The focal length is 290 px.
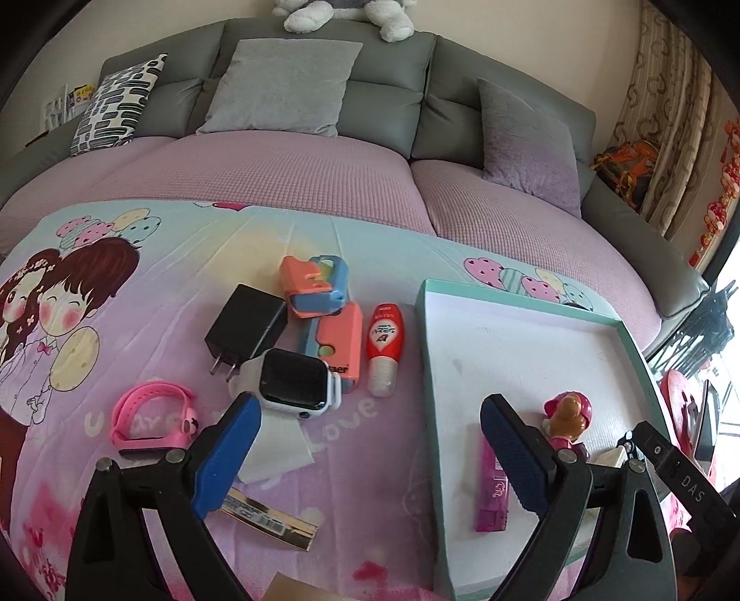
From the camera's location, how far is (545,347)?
0.244 metres

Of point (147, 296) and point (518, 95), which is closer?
point (147, 296)

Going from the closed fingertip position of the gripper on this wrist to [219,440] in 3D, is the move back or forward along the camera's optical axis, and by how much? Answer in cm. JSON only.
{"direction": "back", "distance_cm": 5.6}

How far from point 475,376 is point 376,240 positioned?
18.8 cm

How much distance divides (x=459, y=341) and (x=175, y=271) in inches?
10.48

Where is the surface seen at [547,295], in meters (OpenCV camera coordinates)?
(0.232, -0.030, 0.316)

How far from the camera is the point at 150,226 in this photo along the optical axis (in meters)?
0.255

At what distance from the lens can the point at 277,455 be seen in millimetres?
128

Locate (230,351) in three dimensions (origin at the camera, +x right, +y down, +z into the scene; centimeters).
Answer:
(-8.6, 2.0, 16.2)

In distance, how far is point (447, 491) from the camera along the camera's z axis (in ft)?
0.481

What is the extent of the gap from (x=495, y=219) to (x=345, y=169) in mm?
291

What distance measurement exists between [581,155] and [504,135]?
0.545m

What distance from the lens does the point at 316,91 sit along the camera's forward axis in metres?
0.578

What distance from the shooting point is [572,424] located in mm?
153

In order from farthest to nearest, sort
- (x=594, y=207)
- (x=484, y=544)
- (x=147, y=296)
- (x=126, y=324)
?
(x=594, y=207), (x=147, y=296), (x=126, y=324), (x=484, y=544)

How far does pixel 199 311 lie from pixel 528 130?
943 millimetres

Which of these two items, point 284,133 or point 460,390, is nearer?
point 460,390

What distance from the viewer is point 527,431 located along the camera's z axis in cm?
7.9

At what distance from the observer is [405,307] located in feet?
0.817

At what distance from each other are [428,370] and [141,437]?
19.5 cm

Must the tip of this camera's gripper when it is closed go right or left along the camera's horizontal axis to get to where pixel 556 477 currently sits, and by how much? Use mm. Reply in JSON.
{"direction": "right", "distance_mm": 54}

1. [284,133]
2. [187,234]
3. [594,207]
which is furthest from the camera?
[594,207]

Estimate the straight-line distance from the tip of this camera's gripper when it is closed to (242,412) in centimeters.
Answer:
6.0

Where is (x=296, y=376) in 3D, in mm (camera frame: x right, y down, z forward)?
(-37, 30, 142)

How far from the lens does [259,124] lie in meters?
0.580

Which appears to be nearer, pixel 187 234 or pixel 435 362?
pixel 435 362

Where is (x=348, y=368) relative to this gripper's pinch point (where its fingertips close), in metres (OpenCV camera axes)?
(-0.012, -0.004, 0.046)
